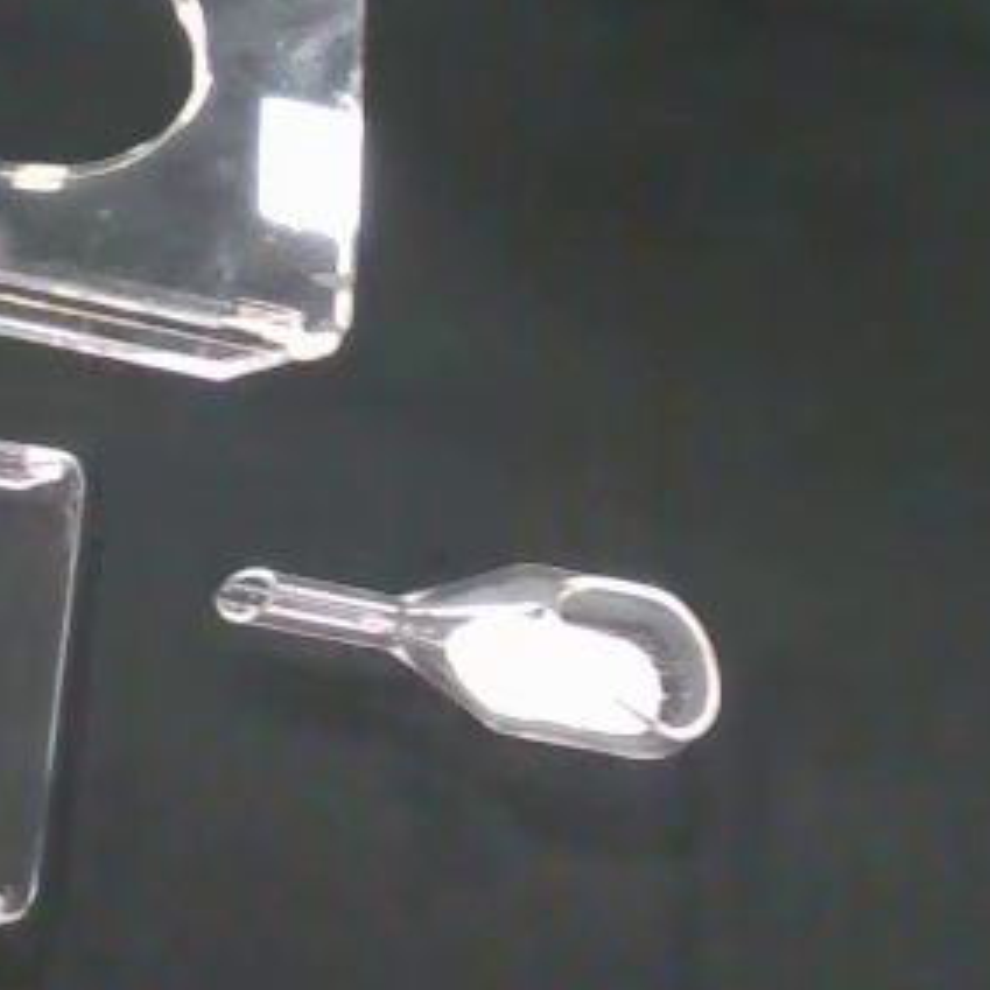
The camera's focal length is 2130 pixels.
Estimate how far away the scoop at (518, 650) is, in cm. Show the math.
Real span: about 10.6 cm
Edges: (214, 597), (717, 685)
Span in the image = sqrt((717 - 214)^2 + (685 - 597)^2) = 511 px
Depth = focal length * real span / span in the image = 2130 * 10.6 / 511 = 44.2 cm
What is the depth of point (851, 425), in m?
0.513
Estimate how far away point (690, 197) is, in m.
0.533
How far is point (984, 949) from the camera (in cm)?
45.1
